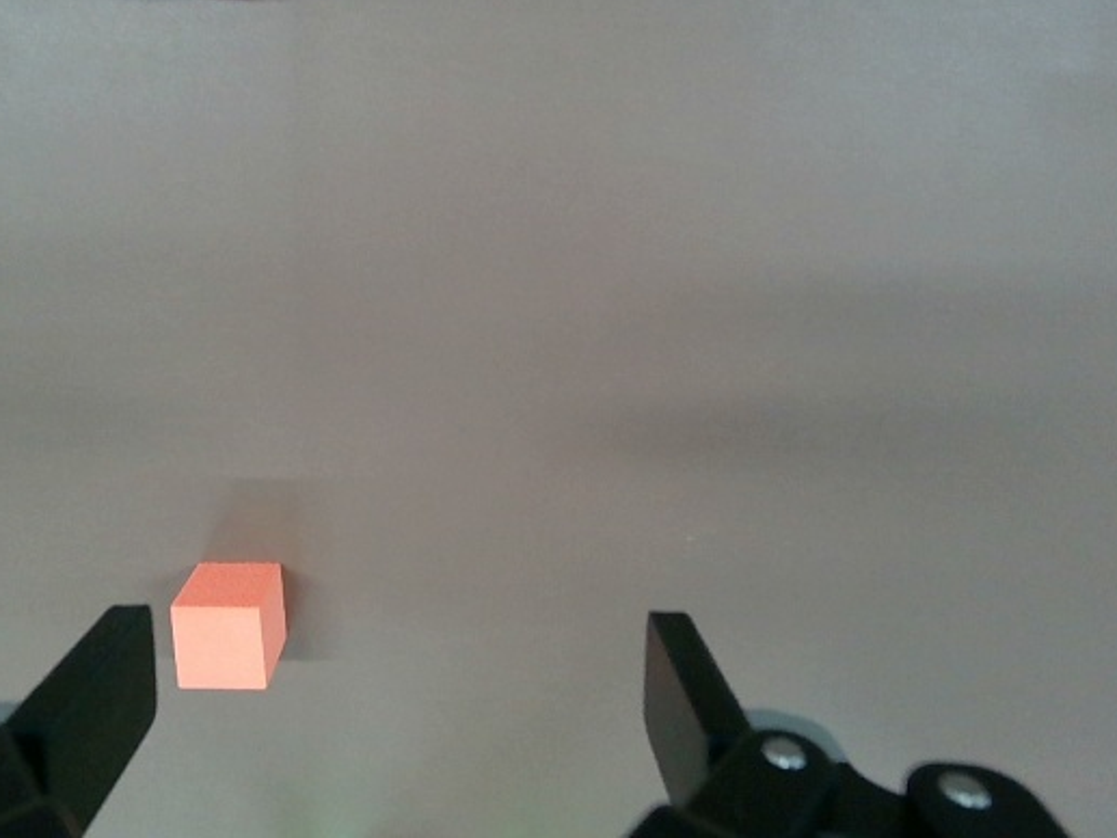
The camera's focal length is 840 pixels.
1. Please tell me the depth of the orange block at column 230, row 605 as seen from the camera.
Somewhere near 21.8 inches.
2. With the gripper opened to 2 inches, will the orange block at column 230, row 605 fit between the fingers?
Nope.
